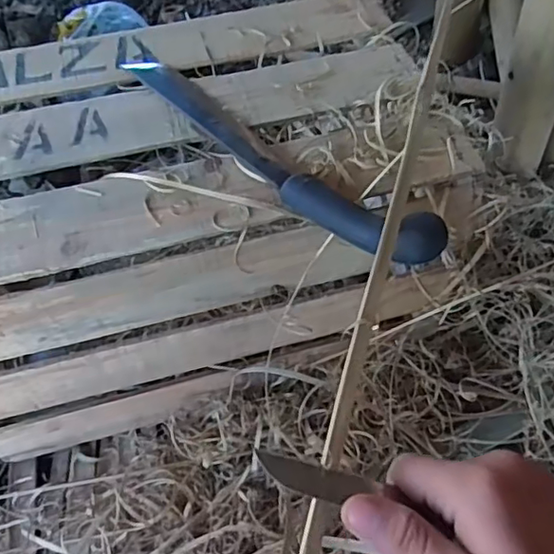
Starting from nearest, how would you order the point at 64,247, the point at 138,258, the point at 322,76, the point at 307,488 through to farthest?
the point at 307,488 < the point at 64,247 < the point at 322,76 < the point at 138,258

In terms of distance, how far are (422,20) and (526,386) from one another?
0.93 m

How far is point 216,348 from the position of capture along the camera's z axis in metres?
0.63

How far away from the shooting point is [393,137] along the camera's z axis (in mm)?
555

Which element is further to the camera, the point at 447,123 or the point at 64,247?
the point at 447,123

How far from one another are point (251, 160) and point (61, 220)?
0.18m

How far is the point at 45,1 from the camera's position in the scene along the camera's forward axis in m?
1.38

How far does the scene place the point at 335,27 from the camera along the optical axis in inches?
26.22

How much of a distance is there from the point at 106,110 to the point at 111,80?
0.185ft

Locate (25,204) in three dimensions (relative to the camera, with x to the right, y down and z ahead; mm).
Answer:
(-231, -67, 522)

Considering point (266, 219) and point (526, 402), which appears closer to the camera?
point (266, 219)

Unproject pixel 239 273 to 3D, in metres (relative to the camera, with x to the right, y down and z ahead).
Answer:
(-0.036, -0.003, 0.544)

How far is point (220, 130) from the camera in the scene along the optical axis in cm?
56.1

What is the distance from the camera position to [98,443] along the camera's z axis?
779 mm

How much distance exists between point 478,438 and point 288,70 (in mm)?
458

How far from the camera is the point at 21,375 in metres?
0.59

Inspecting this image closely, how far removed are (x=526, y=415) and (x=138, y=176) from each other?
49.1cm

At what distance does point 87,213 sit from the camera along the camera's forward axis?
516mm

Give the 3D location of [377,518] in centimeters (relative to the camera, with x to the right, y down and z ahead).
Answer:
(4.1, 9.9, 23.4)

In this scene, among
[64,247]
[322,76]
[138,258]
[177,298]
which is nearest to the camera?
[64,247]

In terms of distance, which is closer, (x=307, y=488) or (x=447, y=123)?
(x=307, y=488)

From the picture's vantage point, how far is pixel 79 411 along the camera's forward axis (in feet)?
2.29

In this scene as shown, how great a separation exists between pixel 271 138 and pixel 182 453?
39.4 cm
